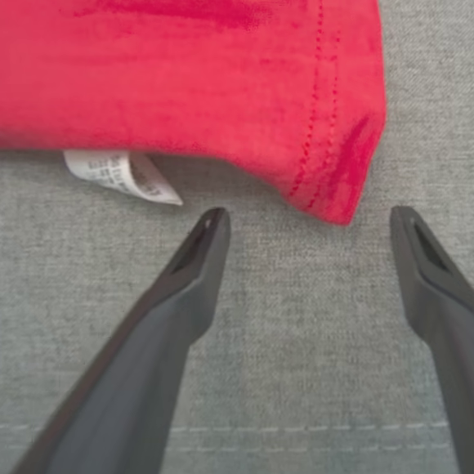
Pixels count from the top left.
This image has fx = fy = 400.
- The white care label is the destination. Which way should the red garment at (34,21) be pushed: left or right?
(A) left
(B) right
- B
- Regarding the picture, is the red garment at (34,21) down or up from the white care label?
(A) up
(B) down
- A
